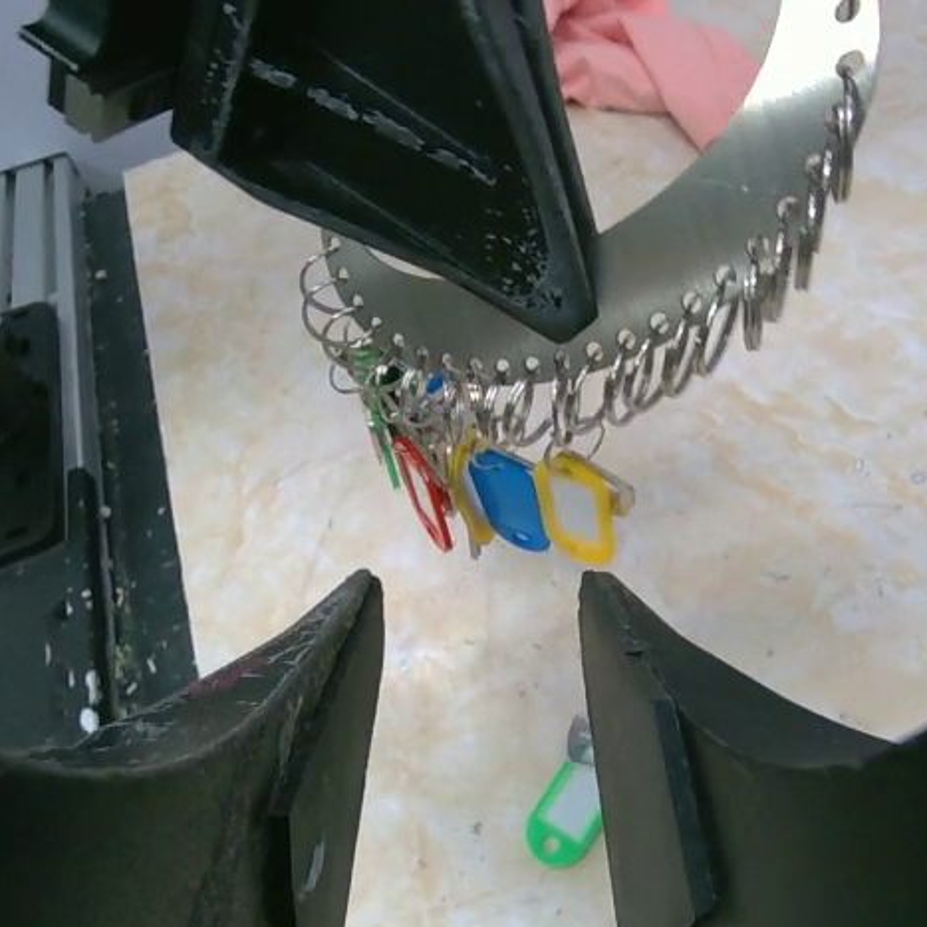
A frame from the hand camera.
With respect to the picture, does the yellow-tagged key near (578, 495) head down or up to reach the green-tagged key near (566, 822)? Answer in JSON.
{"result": "down"}
If the gripper stays put, does the yellow-tagged key near (578, 495) need to shift left to align with it? Answer in JSON.
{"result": true}
which way from the green-tagged key near (566, 822) are the jaws in the image, right or left? Answer in JSON.
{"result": "left"}
